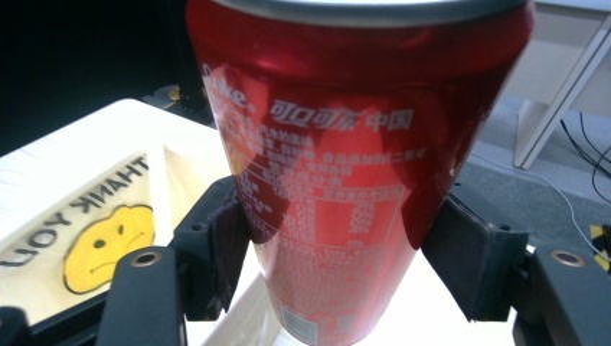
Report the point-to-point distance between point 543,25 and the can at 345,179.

146.8 cm.

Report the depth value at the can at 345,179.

5.0 cm.

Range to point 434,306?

31.4 cm.

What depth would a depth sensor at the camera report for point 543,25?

111.9 cm.

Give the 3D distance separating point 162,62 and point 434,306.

155.6 cm.

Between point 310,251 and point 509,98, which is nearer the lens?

Point 310,251.

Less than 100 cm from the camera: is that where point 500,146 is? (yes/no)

No.

